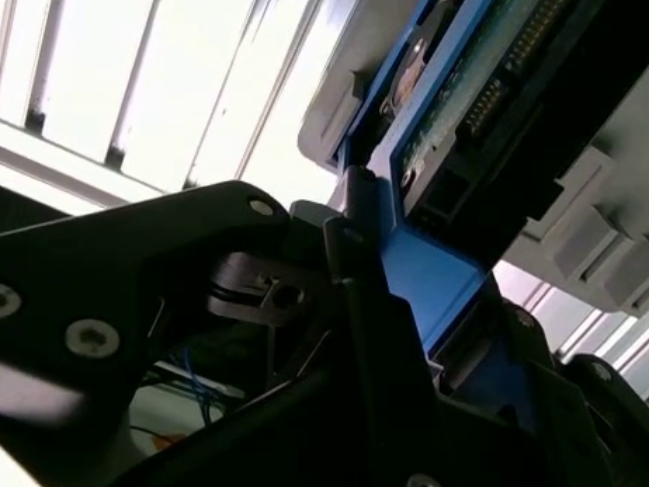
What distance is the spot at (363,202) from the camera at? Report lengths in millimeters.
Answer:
approx. 136 millimeters
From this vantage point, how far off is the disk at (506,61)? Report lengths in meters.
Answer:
approx. 0.107 meters
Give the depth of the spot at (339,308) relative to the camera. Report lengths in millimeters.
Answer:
approx. 92 millimeters
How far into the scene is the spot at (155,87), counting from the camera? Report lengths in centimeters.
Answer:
approx. 27.0 centimeters
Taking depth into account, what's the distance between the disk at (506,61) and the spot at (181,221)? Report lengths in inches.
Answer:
approx. 2.7 inches
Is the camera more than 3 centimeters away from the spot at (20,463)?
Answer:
yes
